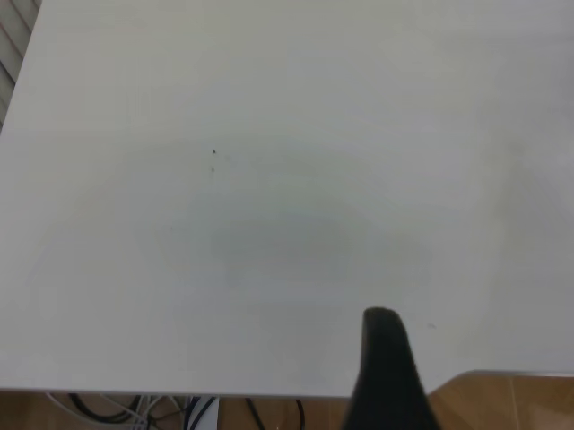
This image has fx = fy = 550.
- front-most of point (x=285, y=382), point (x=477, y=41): Point (x=285, y=382)
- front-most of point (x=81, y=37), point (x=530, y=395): Point (x=81, y=37)
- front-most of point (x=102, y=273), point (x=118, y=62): Point (x=102, y=273)
